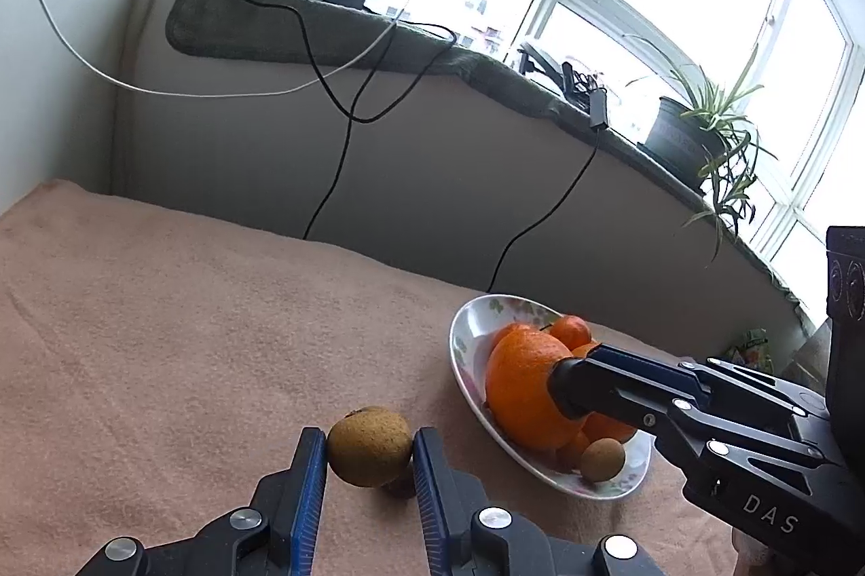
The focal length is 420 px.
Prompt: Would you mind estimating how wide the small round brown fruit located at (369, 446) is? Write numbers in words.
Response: two centimetres

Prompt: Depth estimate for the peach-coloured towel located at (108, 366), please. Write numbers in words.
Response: nineteen centimetres

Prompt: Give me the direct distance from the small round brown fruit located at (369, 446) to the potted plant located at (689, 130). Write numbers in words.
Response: sixty-eight centimetres

